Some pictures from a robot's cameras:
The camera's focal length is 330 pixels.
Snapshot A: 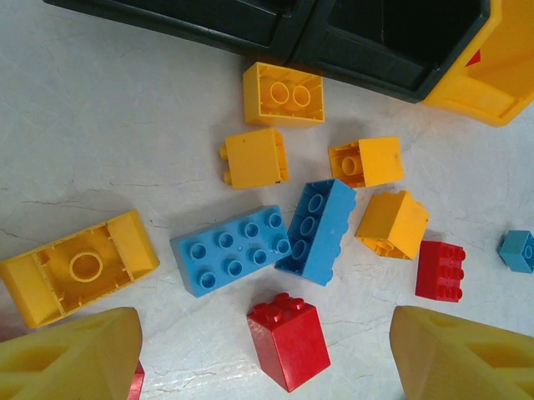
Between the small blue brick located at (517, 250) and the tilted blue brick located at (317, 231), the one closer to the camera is the tilted blue brick.
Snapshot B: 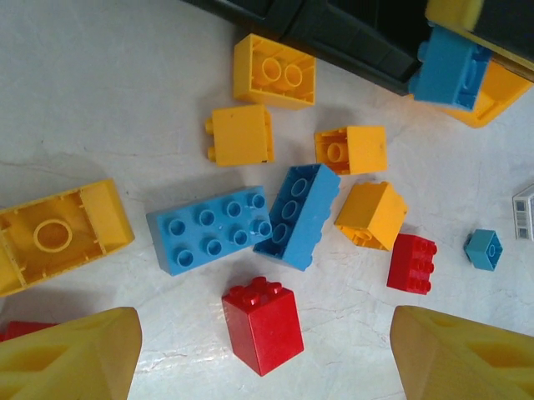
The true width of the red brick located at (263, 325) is 4.3 cm.
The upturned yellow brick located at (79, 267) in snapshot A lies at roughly 14.5 cm from the camera.
